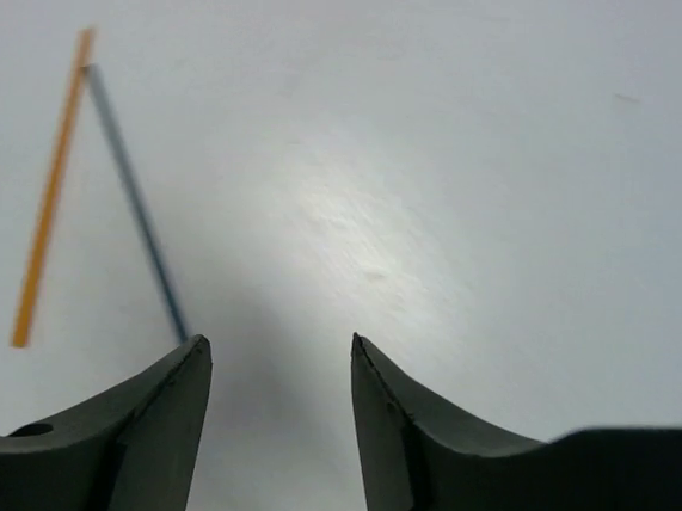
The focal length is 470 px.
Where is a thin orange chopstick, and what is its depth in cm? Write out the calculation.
Position in the image: (19, 339)
Endpoints: (18, 347), (87, 28)
Span in the image = sqrt((87 - 18)**2 + (347 - 28)**2) = 326 px
True span ~ 18.3 cm
Distance from the camera = focal length * true span / span in the image = 470 * 18.3 / 326 = 26.4 cm
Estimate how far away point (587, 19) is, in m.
0.261
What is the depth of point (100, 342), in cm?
26.4
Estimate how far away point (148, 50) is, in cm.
25.9
